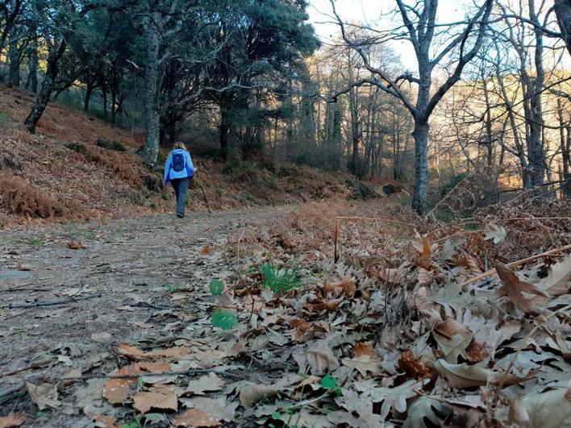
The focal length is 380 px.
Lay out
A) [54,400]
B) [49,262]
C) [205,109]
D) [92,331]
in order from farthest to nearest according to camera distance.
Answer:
[205,109], [49,262], [92,331], [54,400]

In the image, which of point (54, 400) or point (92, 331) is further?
point (92, 331)

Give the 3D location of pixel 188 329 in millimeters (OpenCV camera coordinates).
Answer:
(-628, 746, 2467)

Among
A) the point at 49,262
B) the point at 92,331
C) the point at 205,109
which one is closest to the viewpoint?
the point at 92,331

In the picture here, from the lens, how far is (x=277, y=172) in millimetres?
24078

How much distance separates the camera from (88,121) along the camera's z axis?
2195cm

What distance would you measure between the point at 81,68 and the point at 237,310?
16243 mm

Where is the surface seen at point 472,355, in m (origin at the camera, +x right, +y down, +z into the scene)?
(0.75, 0.57, 1.54)

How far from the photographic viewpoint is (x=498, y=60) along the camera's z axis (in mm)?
9633

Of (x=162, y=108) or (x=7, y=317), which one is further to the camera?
(x=162, y=108)

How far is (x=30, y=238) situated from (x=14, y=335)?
4.61 metres

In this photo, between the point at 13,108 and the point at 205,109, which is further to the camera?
the point at 205,109

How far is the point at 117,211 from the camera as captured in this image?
10539 millimetres

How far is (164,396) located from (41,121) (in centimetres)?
1818

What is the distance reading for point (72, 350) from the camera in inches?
81.8

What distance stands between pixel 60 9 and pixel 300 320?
13.6 meters

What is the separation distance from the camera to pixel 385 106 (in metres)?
37.4

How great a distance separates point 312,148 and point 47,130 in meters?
19.2

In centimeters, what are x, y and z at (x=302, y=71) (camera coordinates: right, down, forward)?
(103, -847, 2264)

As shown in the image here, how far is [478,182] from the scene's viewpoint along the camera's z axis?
193 inches

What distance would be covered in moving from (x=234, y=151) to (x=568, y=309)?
23.1m

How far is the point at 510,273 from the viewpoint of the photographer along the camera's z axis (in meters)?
1.59

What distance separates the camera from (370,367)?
167cm
